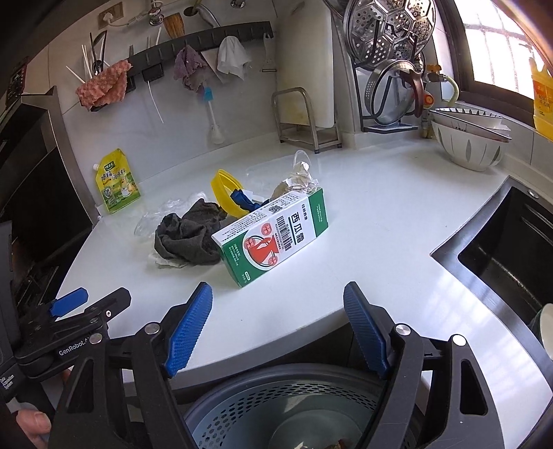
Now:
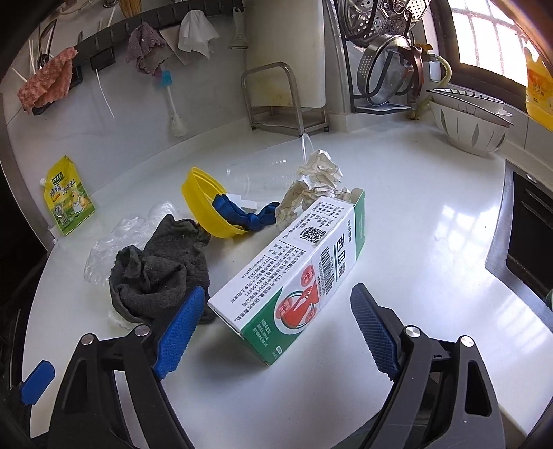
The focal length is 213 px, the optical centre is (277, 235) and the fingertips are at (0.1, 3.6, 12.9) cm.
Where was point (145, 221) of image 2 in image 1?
[184, 203]
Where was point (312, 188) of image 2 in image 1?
[290, 186]
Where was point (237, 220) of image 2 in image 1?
[246, 206]
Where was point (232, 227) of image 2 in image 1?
[242, 211]
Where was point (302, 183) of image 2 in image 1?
[285, 183]
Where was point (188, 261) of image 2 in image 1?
[208, 224]
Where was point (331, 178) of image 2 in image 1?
[304, 180]
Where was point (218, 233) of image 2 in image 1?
[232, 213]
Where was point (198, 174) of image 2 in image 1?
[223, 174]
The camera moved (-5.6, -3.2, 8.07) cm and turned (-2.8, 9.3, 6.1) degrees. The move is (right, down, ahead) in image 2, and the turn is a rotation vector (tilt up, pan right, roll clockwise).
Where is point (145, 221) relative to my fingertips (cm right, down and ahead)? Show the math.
Match in image 1: (184, 203)
Lens distortion: too large to triangulate
Depth ≈ 19.2 cm
Right of the camera ≈ -13.9 cm
Down from the camera ≈ -1.4 cm
From the fingertips = (right, down, depth) − fingertips = (-13.9, -1.4, 19.2) − (0.1, 3.6, 12.9) = (-14.0, -5.0, 6.3) cm
If I closed now, would that point be between the fingertips? no
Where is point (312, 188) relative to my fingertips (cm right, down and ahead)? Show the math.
Match in image 1: (290, 186)
Lens distortion: small
Without the rotation = (290, 186) rotated by (2.8, -9.3, -6.1) degrees = (249, 175)
Shift in x = 249 − 312 = -63 px
Pixels from centre = 249 − 277 = -28 px
Depth = (focal length × move right − pixels from centre × move ahead) / shift = (213 × (-5.6) − (-28) × 8.07) / (-63) = (-1192.8 − (-225.96)) / (-63) = -966.84 / (-63) = 15.3 cm
Right of the camera = (x − centre x) × depth / focal length = (312 − 277) × 15.3 / 213 = 2.5 cm
Down from the camera = (y − centre y) × depth / focal length = (188 − 235) × 15.3 / 213 = -3.4 cm
From the fingertips = (right, down, depth) − fingertips = (2.5, -3.4, 15.3) − (0.1, 3.6, 12.9) = (2.4, -7.0, 2.4) cm
If I closed now, would that point be between the fingertips? no
